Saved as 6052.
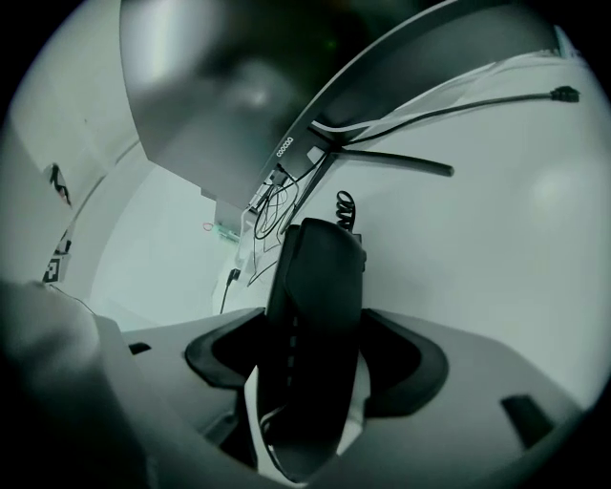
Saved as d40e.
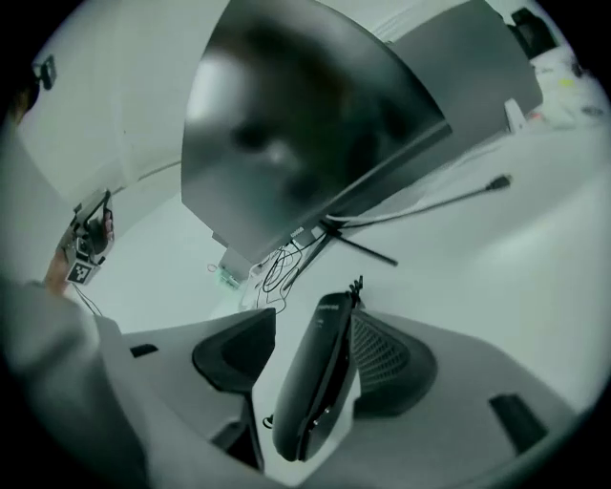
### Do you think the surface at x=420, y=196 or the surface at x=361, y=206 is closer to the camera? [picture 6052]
It's the surface at x=420, y=196.

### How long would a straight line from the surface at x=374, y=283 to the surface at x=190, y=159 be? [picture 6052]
That's roughly 417mm.

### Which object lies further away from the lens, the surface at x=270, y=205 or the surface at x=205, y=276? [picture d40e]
The farther one is the surface at x=205, y=276.

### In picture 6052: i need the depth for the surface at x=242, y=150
About 216mm.

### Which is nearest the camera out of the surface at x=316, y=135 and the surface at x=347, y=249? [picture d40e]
The closer one is the surface at x=316, y=135.

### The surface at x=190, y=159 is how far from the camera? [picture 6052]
Roughly 250mm.

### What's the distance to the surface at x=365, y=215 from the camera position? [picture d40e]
About 353mm.

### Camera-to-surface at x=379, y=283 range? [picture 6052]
I'd say 119mm.

